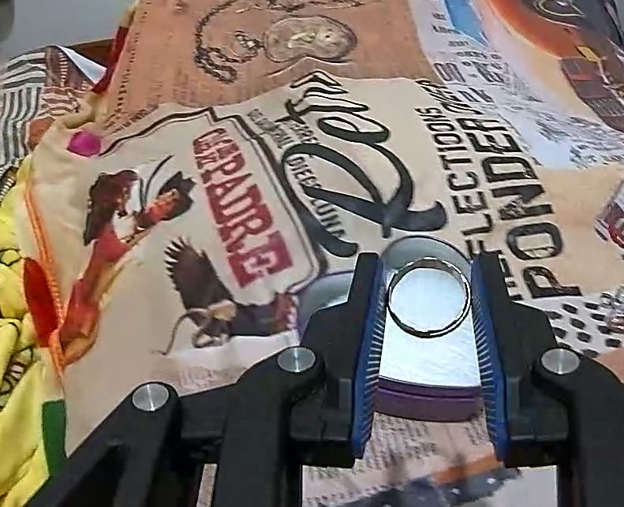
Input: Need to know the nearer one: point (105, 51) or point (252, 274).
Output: Measured from the camera, the closer of point (105, 51) and point (252, 274) is point (252, 274).
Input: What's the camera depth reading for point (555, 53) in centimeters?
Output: From where the picture was taken, point (555, 53) is about 59.4 centimetres away.
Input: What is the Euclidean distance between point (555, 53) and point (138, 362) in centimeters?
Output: Measured point to point, point (555, 53) and point (138, 362) are 65.8 centimetres apart.
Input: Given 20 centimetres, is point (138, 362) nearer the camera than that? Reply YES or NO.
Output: NO
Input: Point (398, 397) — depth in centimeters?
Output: The distance between the lens and point (398, 397) is 22.0 centimetres.
